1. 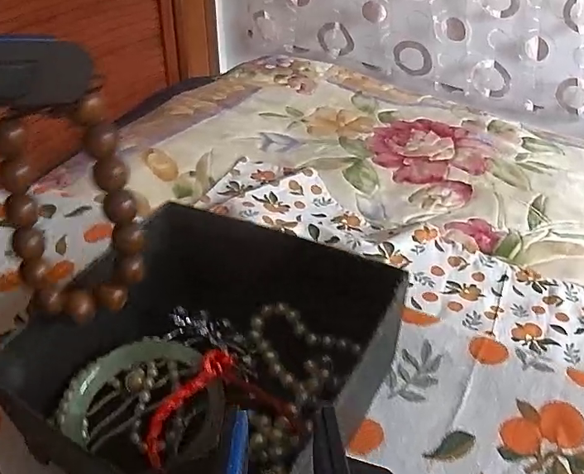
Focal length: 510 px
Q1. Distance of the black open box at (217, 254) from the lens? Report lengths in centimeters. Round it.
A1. 25 cm.

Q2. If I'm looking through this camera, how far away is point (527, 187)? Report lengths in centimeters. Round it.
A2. 92 cm.

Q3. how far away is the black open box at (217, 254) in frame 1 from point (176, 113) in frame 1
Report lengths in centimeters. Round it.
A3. 89 cm.

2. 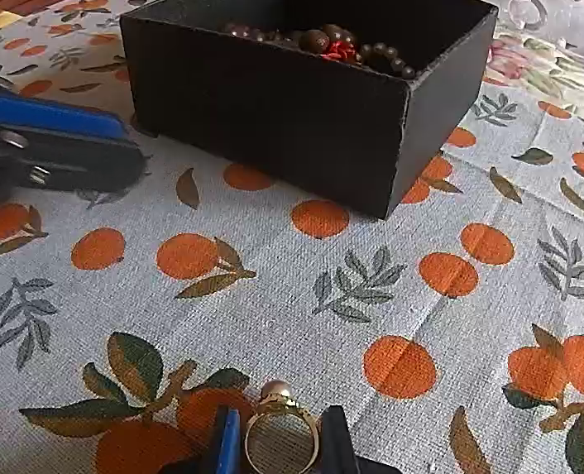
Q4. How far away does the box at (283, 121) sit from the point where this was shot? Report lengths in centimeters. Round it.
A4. 18 cm.

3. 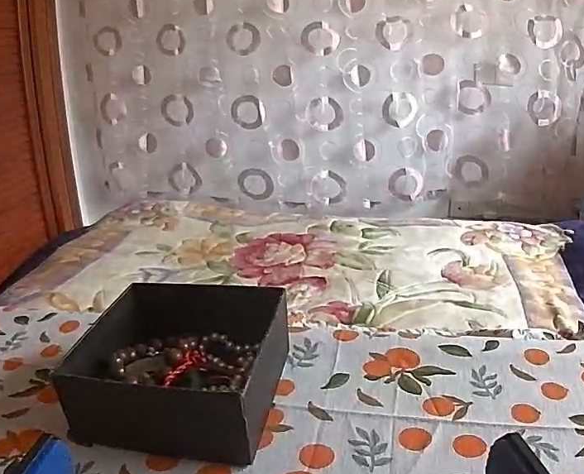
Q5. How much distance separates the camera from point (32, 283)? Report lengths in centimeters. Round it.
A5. 101 cm.

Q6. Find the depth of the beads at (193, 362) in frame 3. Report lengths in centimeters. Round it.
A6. 34 cm.

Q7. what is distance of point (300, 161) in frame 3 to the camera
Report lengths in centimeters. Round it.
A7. 221 cm.

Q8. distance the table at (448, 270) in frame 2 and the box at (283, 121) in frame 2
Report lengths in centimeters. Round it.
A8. 8 cm.

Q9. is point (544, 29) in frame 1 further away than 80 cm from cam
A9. Yes.

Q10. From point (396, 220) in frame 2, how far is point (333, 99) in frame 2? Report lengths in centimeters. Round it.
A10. 5 cm.

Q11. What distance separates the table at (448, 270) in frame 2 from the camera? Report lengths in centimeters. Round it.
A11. 17 cm.

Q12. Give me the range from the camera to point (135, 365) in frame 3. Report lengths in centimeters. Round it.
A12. 34 cm.

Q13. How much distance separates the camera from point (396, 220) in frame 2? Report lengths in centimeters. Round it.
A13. 19 cm.

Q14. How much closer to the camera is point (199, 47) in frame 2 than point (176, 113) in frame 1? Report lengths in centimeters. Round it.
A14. 89 cm.

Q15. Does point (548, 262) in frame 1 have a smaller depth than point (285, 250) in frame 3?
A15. Yes.

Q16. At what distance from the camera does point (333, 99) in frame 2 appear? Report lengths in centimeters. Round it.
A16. 16 cm.

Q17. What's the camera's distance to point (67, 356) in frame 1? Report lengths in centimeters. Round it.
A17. 21 cm.

